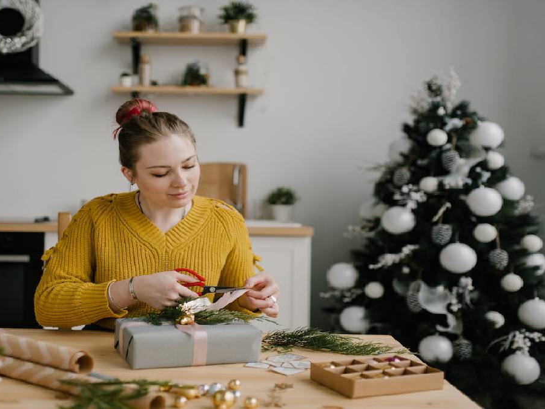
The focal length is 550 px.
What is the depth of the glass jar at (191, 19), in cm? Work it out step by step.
Edge pixels: (190, 5), (190, 33)
Actual size ≈ 15.9 cm
Apparent size = 33 - 5 = 28 px
Depth = focal length · actual size / apparent size = 550 · 15.9 / 28 = 312.3 cm
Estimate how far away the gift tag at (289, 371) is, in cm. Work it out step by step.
Edge pixels: (269, 369), (305, 371)
Actual size ≈ 6.1 cm
Apparent size = √((305 - 269)² + (371 - 369)²) = 36 px
Depth = focal length · actual size / apparent size = 550 · 6.1 / 36 = 93.2 cm
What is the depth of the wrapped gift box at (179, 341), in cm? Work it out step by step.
Edge pixels: (115, 344), (261, 344)
Actual size ≈ 25.3 cm
Apparent size = 261 - 115 = 146 px
Depth = focal length · actual size / apparent size = 550 · 25.3 / 146 = 95.3 cm
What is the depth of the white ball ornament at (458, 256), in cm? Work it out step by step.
Edge pixels: (439, 258), (477, 258)
Actual size ≈ 15.9 cm
Apparent size = 477 - 439 = 38 px
Depth = focal length · actual size / apparent size = 550 · 15.9 / 38 = 230.1 cm
